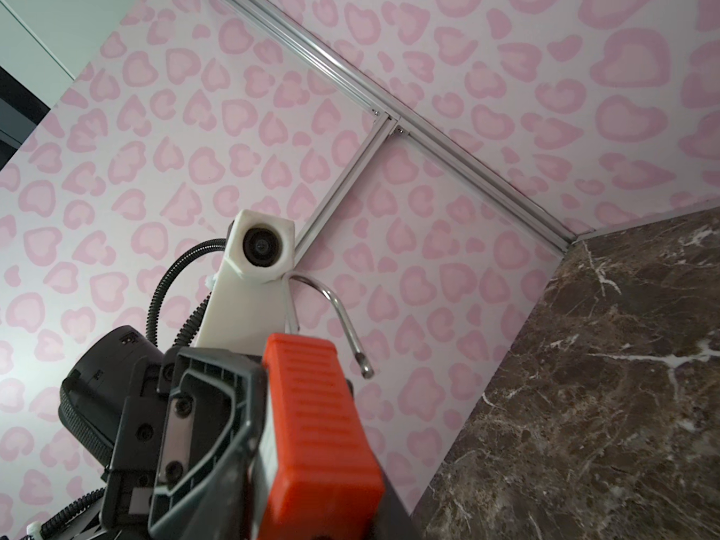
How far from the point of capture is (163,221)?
634mm

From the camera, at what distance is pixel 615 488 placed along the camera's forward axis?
0.38 metres

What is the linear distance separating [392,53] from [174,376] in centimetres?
64.2

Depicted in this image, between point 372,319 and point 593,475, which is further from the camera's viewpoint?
point 372,319

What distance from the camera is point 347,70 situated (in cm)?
69.8

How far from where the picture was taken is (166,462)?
0.13 metres

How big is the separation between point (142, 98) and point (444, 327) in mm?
727

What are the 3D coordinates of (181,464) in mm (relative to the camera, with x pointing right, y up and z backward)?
(-69, -70, -129)

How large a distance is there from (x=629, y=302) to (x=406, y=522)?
547 millimetres

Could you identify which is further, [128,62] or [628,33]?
[128,62]

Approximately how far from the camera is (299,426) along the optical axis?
0.246 feet

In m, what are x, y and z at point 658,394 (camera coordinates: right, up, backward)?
(0.284, -0.113, -0.407)

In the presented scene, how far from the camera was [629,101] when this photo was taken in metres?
0.49

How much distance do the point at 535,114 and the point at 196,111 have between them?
1.938 feet

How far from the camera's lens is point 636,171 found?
0.56m

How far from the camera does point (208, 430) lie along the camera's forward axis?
0.13m

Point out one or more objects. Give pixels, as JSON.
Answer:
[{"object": "steel shackle", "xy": [344, 315]}]

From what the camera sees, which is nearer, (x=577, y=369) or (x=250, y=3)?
(x=577, y=369)
